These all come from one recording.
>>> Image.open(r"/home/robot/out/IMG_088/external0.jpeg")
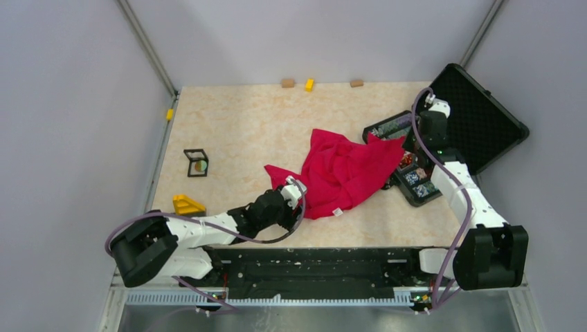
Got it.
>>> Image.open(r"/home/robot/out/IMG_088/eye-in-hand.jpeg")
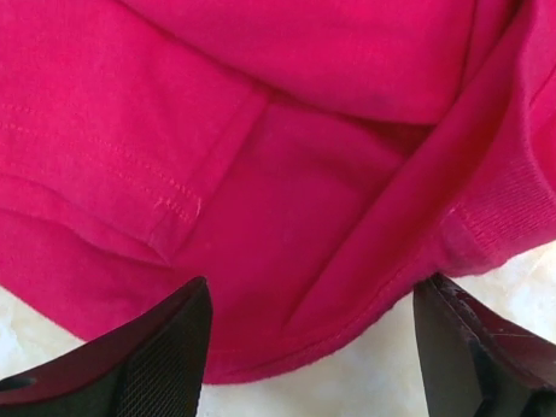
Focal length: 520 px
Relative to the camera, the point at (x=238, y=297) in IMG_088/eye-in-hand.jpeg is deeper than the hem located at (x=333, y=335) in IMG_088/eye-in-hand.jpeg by 2.3 cm.
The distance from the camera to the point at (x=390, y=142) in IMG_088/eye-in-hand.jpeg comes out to 16.4 cm.
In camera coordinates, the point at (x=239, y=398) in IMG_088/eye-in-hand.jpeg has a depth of 17.1 cm.
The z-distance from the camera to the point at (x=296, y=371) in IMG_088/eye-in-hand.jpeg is 17.0 cm.
